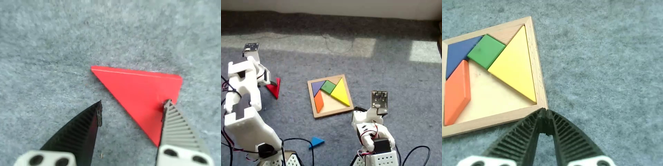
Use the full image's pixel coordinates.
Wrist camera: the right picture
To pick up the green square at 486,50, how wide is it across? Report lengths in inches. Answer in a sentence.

The green square at 486,50 measures 1.3 inches across.

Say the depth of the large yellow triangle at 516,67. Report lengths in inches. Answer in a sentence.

The large yellow triangle at 516,67 is at a depth of 6.6 inches.

